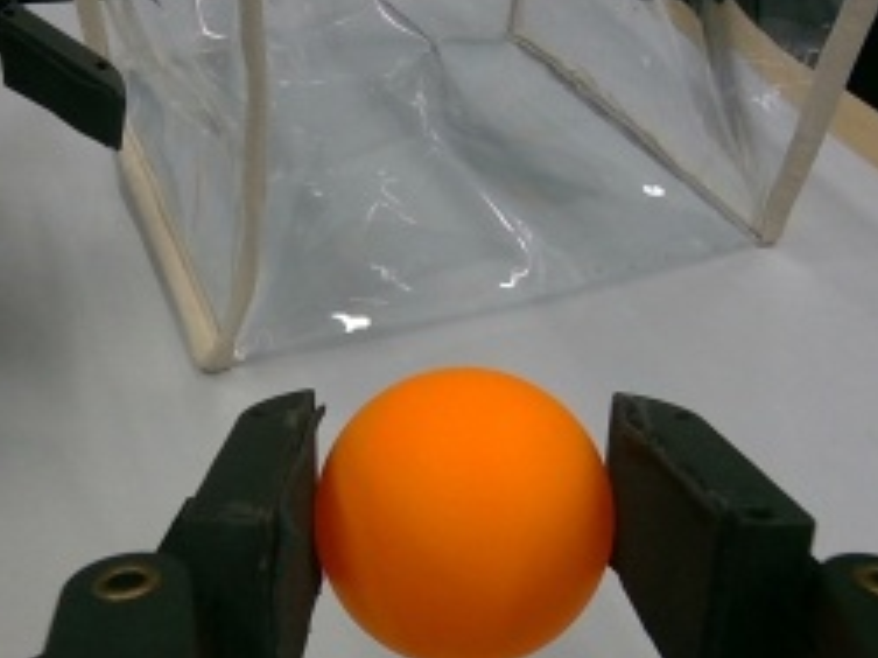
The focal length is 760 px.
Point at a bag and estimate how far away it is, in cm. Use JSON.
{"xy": [414, 155], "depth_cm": 34.0}
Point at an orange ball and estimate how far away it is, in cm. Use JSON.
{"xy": [459, 498], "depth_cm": 7.7}
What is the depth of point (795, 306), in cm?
30.0
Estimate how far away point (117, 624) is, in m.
0.062
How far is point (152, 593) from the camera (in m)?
0.066
